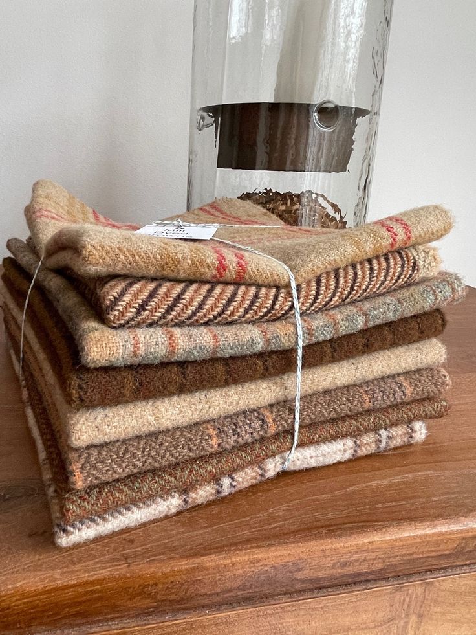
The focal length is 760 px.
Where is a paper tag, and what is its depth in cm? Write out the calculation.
Position in the image: (178, 232)
Endpoints: (137, 230), (214, 233)
Apparent size = √((214 - 137)² + (233 - 230)²) = 77 px
True size ≈ 4.5 cm
Depth = focal length × true size / apparent size = 760 × 4.5 / 77 = 44.4 cm
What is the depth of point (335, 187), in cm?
63.8
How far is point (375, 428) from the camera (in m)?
0.421
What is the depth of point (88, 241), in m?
0.326
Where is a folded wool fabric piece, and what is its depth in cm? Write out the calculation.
Position in the image: (224, 336)
Endpoints: (68, 326), (463, 294)
Apparent size = √((463 - 68)² + (326 - 294)²) = 396 px
True size ≈ 18.8 cm
Depth = focal length × true size / apparent size = 760 × 18.8 / 396 = 36.1 cm
